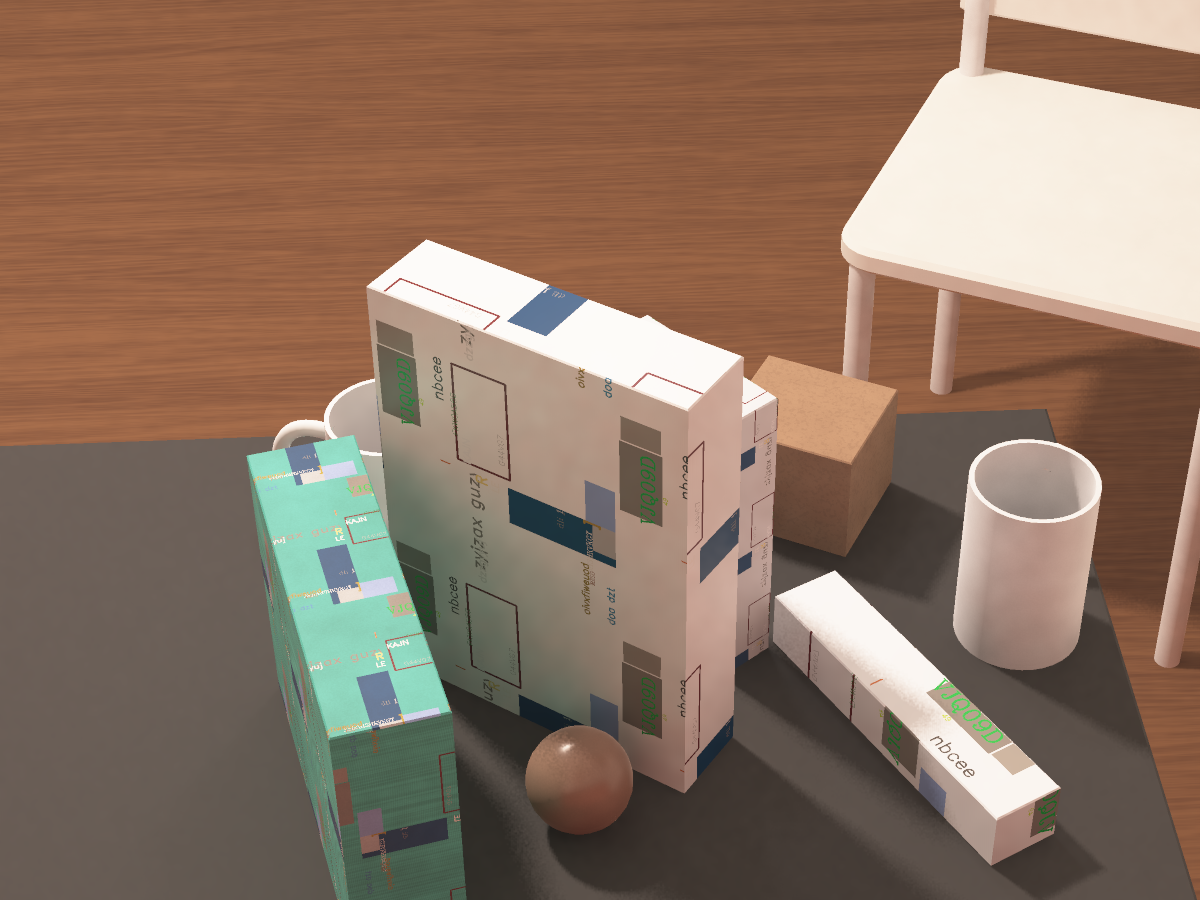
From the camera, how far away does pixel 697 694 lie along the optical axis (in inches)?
48.23

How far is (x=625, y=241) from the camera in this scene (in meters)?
3.262

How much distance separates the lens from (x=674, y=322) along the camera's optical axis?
3.109 meters

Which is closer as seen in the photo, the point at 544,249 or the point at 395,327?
the point at 395,327

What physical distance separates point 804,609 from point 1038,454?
0.158 meters

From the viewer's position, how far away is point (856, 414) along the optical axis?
54.97 inches

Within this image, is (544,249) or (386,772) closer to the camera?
(386,772)

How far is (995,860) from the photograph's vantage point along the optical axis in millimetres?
1214

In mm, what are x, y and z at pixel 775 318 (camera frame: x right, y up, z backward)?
(234, 175, -3112)

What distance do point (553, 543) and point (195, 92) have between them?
8.341 ft

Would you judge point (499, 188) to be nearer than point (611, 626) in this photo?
No

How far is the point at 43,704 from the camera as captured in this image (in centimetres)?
131.9

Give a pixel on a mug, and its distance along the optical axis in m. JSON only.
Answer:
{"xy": [1025, 558], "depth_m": 1.277}

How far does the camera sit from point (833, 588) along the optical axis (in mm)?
1331

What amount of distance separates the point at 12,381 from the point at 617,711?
6.400ft

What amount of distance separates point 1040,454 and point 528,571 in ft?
1.002

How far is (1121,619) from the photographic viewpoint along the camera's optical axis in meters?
2.646

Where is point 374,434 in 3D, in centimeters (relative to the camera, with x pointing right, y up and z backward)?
(-13.8, 0.9, -142.6)
